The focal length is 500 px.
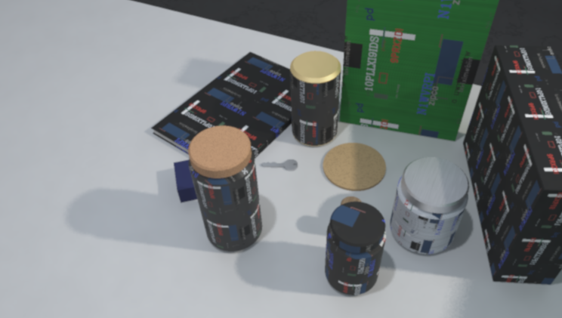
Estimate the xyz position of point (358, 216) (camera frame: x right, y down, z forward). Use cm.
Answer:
(7.8, 5.8, 50.8)

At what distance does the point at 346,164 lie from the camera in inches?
27.03

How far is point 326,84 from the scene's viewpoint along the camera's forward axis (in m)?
0.634

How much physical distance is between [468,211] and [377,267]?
0.176 m

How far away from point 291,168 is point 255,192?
14.1cm

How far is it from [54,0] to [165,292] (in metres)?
0.730

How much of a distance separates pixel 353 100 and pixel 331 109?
57mm

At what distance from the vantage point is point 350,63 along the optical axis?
2.186ft

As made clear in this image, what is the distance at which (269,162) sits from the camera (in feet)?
2.280

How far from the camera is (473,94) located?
0.779 m

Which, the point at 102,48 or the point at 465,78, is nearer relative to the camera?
the point at 465,78

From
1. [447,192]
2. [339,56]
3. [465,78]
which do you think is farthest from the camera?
[339,56]

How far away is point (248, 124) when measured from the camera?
2.415 ft

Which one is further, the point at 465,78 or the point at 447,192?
the point at 465,78

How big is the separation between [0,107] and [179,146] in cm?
31.6

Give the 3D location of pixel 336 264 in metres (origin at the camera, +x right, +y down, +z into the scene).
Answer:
(0.058, 0.110, 0.522)

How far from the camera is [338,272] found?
0.528 metres

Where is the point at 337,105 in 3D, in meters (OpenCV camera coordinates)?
(0.076, -0.072, 0.679)

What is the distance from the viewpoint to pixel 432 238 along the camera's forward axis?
1.840 feet

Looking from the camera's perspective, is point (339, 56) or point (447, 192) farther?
point (339, 56)

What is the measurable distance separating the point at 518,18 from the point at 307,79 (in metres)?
2.075

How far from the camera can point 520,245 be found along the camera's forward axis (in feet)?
1.665

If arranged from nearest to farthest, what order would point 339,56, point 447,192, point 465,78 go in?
point 447,192
point 465,78
point 339,56
